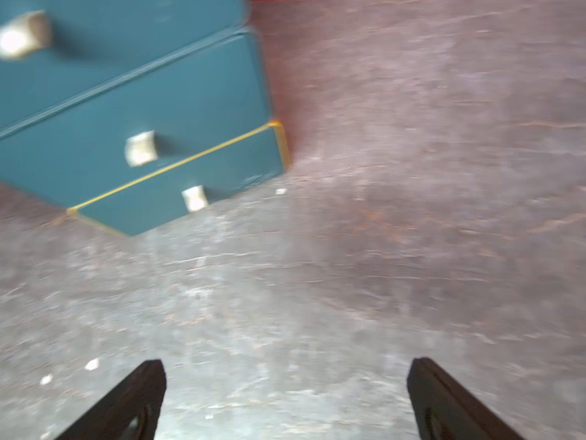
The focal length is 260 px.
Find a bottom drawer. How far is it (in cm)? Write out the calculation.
Position in the image: (230, 168)
Edge pixels: (99, 223), (285, 145)
Apparent size = √((285 − 99)² + (223 − 145)²) = 202 px
Real size ≈ 19.0 cm
Depth = focal length × real size / apparent size = 260 × 19.0 / 202 = 24.5 cm
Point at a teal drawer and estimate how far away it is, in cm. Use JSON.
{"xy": [202, 100], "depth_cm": 17.2}
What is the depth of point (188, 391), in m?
0.232
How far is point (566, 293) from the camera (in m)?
0.210
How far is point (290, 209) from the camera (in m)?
0.272
